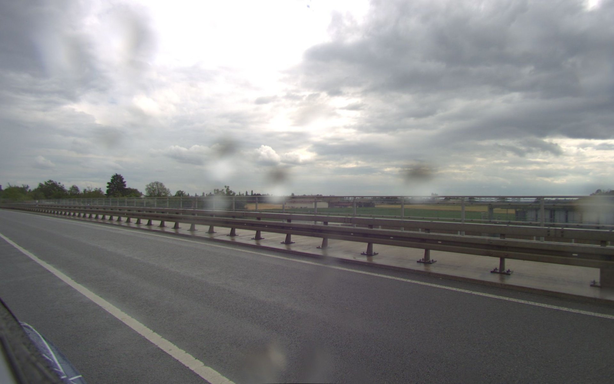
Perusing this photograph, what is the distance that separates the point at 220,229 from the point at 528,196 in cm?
1043

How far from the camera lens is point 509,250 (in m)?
5.33

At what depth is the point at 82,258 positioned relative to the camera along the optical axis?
25.4ft

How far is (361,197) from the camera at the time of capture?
441 inches

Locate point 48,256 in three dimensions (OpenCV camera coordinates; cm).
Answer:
(-635, 159, 797)

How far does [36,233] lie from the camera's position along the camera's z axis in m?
13.5

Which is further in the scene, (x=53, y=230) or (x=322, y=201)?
(x=53, y=230)

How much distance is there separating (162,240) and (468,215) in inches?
370

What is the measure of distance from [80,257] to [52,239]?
4.82 metres

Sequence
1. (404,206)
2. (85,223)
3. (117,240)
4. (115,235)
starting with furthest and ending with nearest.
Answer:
(85,223) > (115,235) > (117,240) > (404,206)

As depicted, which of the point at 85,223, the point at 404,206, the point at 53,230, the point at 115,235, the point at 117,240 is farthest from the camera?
the point at 85,223

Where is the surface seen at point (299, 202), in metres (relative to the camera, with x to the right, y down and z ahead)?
(-0.10, 0.45, 13.17)

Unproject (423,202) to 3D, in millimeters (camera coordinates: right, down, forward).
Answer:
(3702, 340, 9772)

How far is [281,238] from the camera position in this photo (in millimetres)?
10261

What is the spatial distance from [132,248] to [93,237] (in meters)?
3.66

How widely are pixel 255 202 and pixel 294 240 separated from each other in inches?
230

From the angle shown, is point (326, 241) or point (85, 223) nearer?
point (326, 241)

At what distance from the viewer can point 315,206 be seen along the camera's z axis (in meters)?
12.5

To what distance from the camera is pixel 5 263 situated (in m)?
7.26

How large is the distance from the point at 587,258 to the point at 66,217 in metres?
29.8

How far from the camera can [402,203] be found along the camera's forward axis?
10237 mm

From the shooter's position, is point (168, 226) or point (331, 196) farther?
point (168, 226)

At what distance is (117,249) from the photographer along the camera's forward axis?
8900 mm
